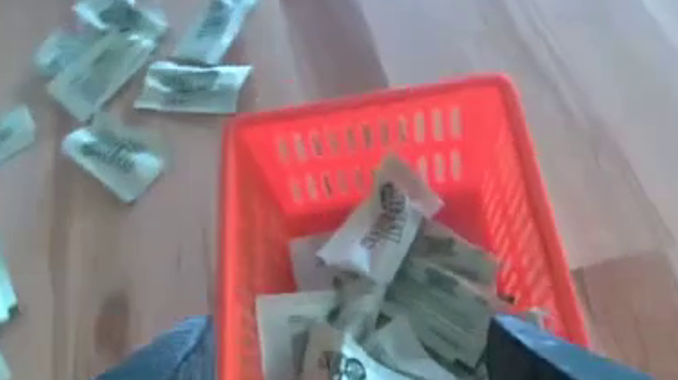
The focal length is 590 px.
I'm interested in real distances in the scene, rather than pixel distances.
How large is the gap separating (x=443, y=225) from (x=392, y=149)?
0.125ft

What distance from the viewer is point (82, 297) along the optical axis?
0.27 metres

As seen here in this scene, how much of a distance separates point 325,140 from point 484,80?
0.216ft

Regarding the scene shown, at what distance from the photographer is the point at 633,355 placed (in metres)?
0.22

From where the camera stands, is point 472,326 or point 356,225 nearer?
point 472,326

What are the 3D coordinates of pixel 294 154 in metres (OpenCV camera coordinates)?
(-0.019, -0.014, 0.250)

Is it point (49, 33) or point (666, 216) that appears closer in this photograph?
point (666, 216)

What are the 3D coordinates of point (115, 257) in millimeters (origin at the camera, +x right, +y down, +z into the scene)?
(-109, 33, 280)

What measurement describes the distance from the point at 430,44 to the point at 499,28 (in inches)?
1.43

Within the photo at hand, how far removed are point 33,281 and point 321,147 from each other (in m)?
0.16

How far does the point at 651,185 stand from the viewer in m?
0.26

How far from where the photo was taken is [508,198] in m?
0.23

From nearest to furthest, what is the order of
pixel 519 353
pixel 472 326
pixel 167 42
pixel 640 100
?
pixel 519 353
pixel 472 326
pixel 640 100
pixel 167 42

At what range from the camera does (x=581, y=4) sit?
0.32 metres

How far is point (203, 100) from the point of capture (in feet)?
1.06

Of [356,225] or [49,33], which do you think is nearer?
[356,225]

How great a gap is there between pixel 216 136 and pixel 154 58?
76mm

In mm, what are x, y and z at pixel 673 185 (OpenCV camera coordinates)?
(141, -1, 259)

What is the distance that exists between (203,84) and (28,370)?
17.3 cm

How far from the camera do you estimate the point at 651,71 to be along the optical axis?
0.29 meters

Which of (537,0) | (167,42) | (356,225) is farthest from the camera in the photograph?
(167,42)

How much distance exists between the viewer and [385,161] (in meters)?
0.25

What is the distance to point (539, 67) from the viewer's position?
304mm
